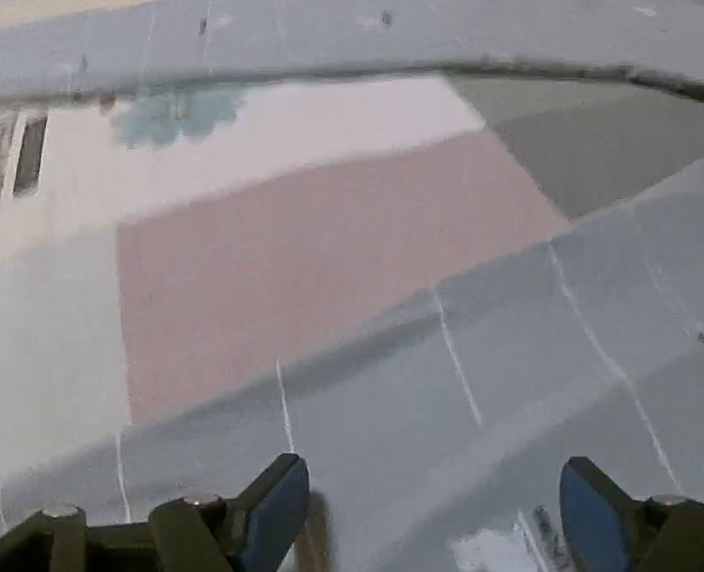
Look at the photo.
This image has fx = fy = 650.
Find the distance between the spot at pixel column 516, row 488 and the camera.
Looks like 167 millimeters.

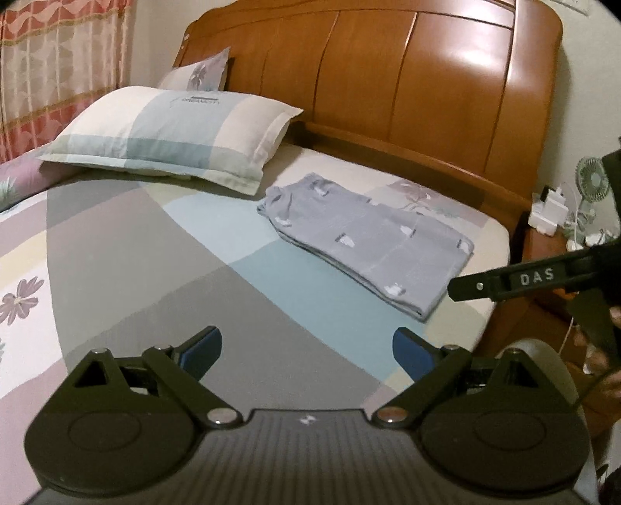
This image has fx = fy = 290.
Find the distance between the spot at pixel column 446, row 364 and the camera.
Looks like 83 millimeters.

